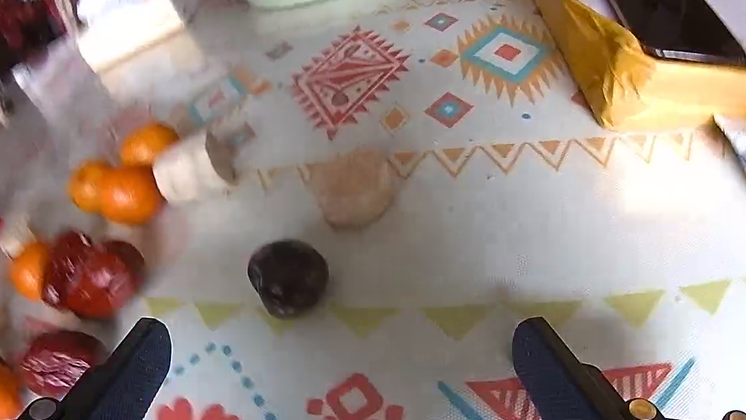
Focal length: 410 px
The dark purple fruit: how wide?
2.5 cm
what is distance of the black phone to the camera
16.7 cm
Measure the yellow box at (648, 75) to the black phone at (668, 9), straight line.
12.3 cm
